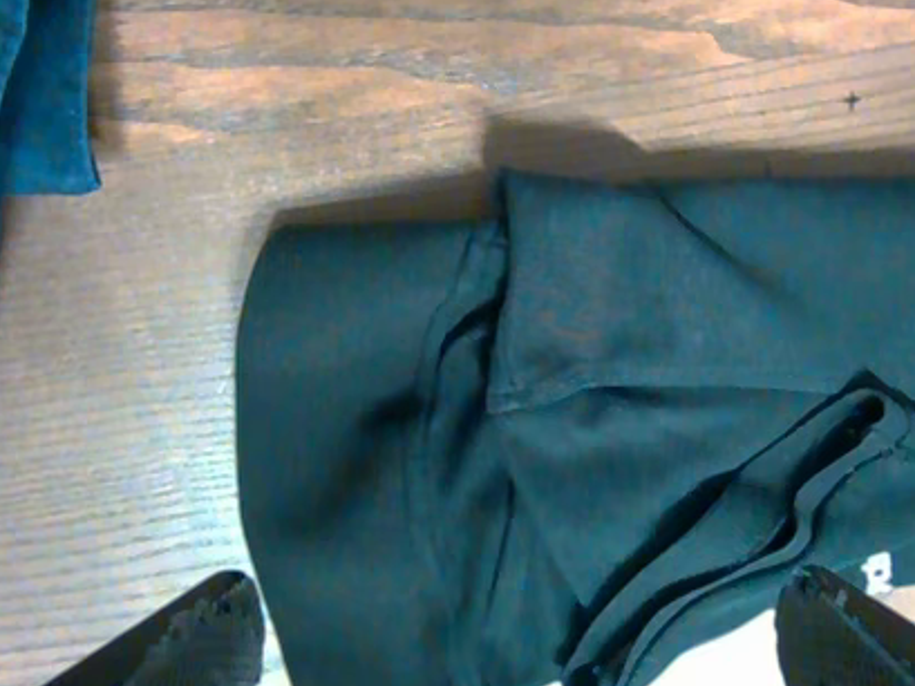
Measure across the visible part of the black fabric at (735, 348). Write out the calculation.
Physical span ≈ 15.8 cm
Edge pixels: (731, 185), (743, 620)
Span in pixels = sqrt((743 - 731)^2 + (620 - 185)^2) = 435 px
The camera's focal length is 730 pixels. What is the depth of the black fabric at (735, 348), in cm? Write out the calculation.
Distance from the camera = focal length * physical span / span in pixels = 730 * 15.8 / 435 = 26.5 cm
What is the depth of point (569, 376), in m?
0.240
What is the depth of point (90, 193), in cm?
22.3
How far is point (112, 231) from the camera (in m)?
0.227
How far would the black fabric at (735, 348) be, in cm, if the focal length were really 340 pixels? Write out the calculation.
Distance from the camera = focal length * physical span / span in pixels = 340 * 15.8 / 435 = 12.3 cm
